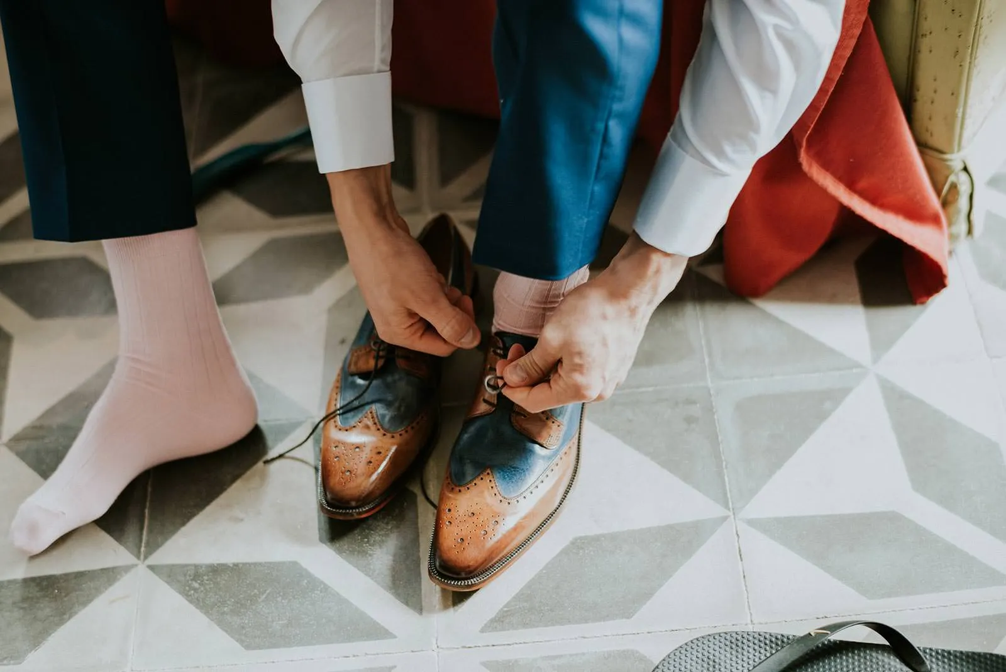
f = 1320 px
Q1. Judging from the image, how far is the pink sock near (146, 388) from the brown and blue brogue shoe near (385, 401)?
A) 288 mm
B) 180 mm
A1. B

Q2. Of the pink sock near (146, 388) and the white dress shirt cuff near (685, 202), which has the smaller depth?
A) the pink sock
B) the white dress shirt cuff
A2. B

Q3. Planning a pinch grasp on the white dress shirt cuff near (685, 202): how wide is it?
A) 33 mm
B) 61 mm
A3. B

Q4. 200 mm wide hole, the pink sock near (146, 388) pass or not
A) No
B) Yes
A4. B

